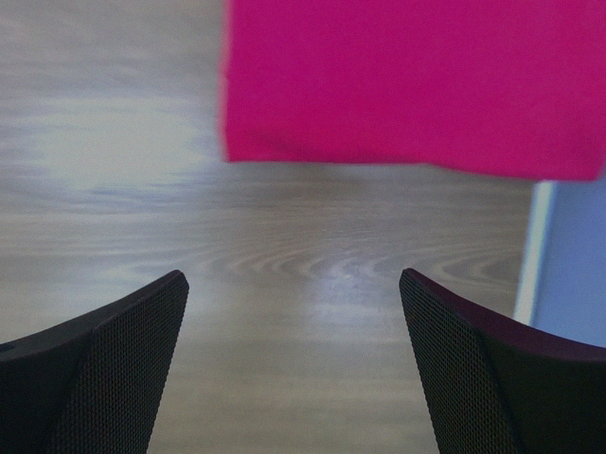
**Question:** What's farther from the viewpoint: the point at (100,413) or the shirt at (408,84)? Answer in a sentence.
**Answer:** I think the shirt at (408,84).

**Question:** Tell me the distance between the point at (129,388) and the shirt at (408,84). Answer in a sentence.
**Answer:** They're about 0.228m apart.

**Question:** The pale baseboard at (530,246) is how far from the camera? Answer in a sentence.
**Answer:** It's 0.267m away.

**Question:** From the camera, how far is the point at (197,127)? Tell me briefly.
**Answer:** 0.256m.

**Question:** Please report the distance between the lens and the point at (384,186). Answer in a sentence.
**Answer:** That's 0.261m.

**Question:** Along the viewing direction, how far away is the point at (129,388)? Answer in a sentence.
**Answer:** The depth is 0.103m.

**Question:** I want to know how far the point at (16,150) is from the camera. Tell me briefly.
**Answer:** Maybe 0.263m.

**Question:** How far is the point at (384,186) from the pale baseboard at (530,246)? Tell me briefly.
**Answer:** approx 0.115m

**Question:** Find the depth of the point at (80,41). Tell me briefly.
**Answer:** Depth: 0.247m.

